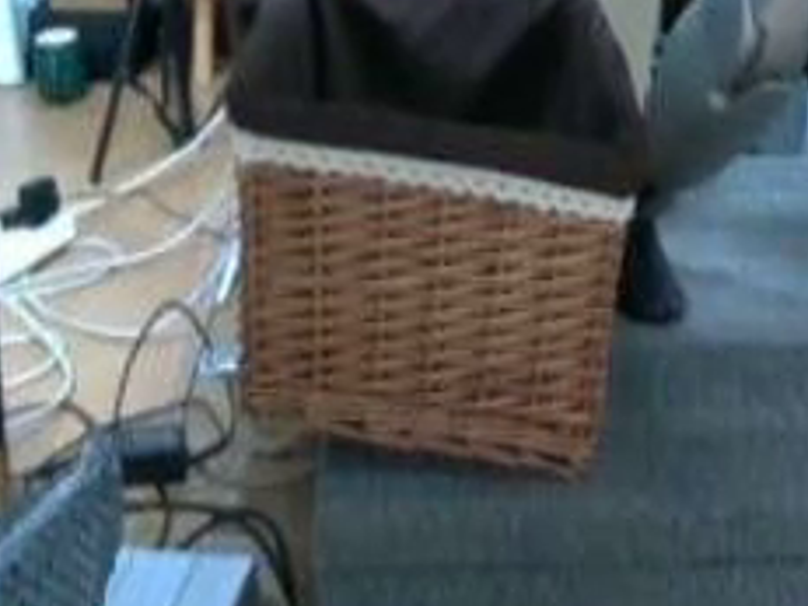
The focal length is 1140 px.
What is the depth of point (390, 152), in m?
0.829
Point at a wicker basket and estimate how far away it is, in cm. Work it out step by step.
Pixel: (424, 295)
Edges: (246, 247), (623, 229)
Span in the image = √((623 - 246)² + (247 - 229)²) = 377 px
Real span ≈ 28.7 cm
Depth = focal length × real span / span in the image = 1140 × 28.7 / 377 = 86.8 cm
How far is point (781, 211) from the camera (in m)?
1.391
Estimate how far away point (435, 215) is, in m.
0.850
